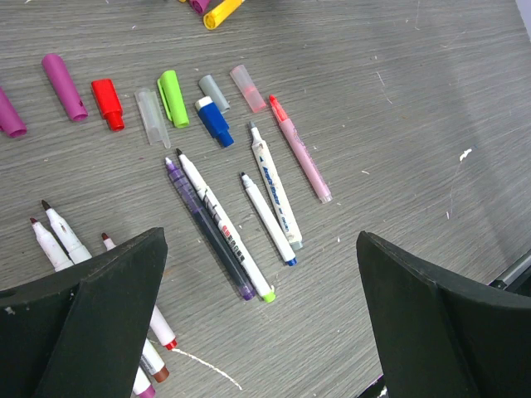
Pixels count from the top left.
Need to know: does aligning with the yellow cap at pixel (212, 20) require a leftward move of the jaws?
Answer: Yes
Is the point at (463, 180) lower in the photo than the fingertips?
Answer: No
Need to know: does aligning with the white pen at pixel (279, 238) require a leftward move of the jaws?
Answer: No
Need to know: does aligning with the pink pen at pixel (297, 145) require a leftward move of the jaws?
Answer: No
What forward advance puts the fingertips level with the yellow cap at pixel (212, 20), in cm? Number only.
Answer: 20.2
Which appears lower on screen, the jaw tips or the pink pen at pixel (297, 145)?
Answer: The jaw tips
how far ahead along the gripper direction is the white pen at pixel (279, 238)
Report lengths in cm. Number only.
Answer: 6.0
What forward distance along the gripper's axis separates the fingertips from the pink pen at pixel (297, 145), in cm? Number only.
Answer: 13.3
